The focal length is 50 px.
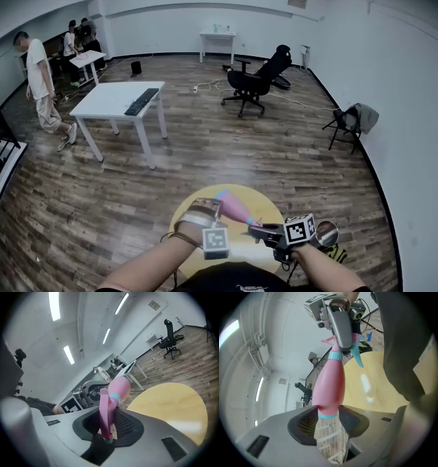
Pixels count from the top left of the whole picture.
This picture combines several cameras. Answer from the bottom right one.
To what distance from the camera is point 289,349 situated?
2264 mm

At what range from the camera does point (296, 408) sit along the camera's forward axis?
3515mm

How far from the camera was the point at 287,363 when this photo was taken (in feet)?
10.207

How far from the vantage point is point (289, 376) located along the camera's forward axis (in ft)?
14.248

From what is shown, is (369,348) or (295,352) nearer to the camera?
(369,348)

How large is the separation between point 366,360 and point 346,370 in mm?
235

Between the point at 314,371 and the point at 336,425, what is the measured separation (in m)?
3.481

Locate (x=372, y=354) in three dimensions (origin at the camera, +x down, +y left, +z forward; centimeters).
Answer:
(-23.3, -41.6, 37.7)

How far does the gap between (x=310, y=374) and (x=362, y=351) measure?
425.6cm

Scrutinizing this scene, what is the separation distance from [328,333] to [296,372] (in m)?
3.824

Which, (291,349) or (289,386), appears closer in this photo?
(291,349)

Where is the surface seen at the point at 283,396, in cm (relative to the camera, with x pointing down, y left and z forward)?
(145.6, 369.5, 334.6)

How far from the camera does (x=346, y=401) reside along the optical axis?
477mm

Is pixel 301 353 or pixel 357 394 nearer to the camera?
pixel 357 394

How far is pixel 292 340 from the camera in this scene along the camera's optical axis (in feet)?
6.213

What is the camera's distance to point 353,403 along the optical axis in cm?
41.3

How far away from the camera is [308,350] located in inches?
101.22
